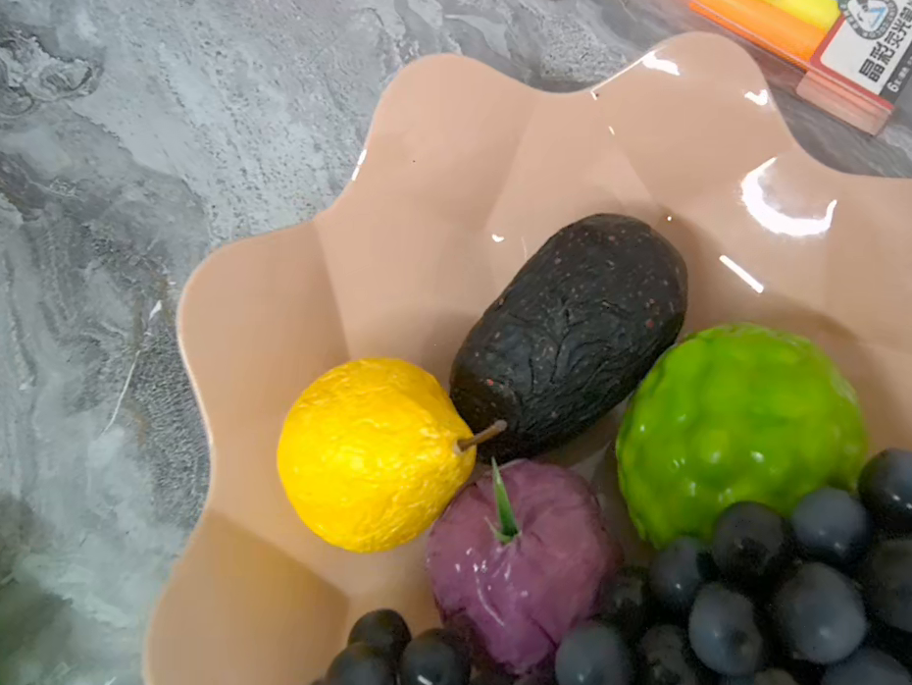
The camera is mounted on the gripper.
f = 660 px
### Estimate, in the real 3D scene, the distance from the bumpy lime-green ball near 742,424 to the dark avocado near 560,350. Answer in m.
0.057

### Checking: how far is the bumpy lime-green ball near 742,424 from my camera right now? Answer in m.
0.167

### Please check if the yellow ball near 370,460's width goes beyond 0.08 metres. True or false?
false

